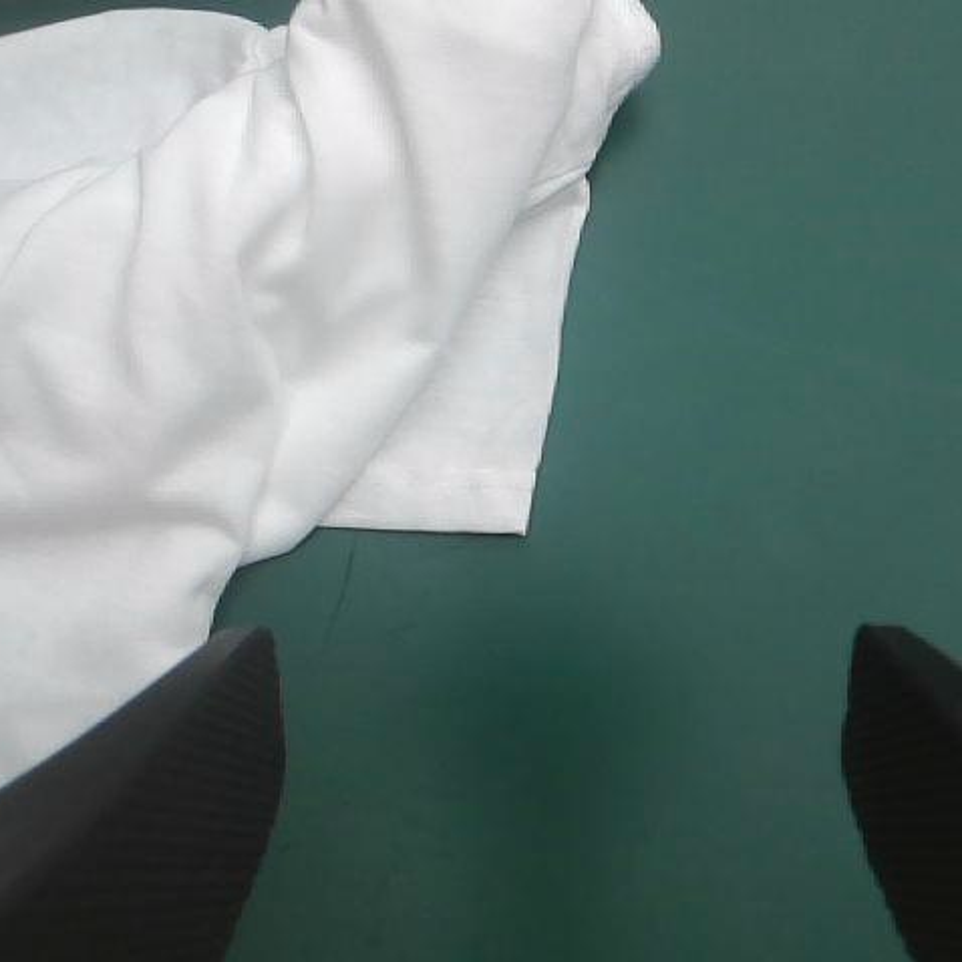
Looking down the gripper's axis, how far ahead of the tips is the white short-sleeved fabric T-shirt @ (236,270)?
16.9 centimetres.
Exercise: find the lateral displacement from the fingertips to the white short-sleeved fabric T-shirt @ (236,270).
8.7 centimetres left.
How far vertically does the white short-sleeved fabric T-shirt @ (236,270) sit from the gripper's forward line, in the gripper's own frame?
1.9 centimetres up.
